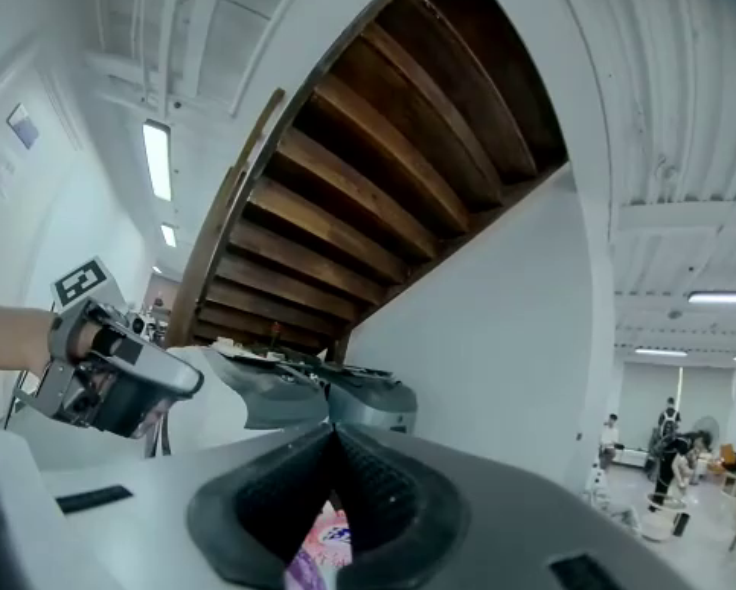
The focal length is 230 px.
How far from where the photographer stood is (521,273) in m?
1.196

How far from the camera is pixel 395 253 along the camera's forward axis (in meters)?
1.598

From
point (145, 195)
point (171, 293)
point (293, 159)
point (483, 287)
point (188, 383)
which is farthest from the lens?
point (171, 293)

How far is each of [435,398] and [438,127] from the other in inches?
56.60

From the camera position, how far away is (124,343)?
124 mm

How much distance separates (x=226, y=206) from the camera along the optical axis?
1394 millimetres

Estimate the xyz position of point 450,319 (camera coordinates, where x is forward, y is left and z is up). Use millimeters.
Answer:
(1412, -514, -147)

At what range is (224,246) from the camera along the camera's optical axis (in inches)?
43.46

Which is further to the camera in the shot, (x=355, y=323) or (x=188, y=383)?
(x=355, y=323)

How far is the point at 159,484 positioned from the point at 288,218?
121.0 centimetres

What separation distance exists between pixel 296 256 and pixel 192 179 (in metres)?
1.965

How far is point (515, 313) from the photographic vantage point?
1.164 metres

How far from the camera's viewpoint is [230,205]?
1.399m

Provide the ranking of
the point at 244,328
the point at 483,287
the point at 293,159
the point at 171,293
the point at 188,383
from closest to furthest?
the point at 188,383 < the point at 293,159 < the point at 483,287 < the point at 244,328 < the point at 171,293

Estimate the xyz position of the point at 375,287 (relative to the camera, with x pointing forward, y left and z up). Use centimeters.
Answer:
(179.1, -6.1, 5.9)

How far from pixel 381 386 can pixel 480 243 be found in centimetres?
106.2

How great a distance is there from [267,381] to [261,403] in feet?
0.225

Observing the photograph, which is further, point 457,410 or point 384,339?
point 384,339

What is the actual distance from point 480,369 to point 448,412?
1.011 feet

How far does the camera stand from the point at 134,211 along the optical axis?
7.036ft

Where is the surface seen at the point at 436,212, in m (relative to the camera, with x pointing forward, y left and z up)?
(1.328, -0.410, 0.486)

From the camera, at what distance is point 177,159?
1.695 m

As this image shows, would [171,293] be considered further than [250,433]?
Yes
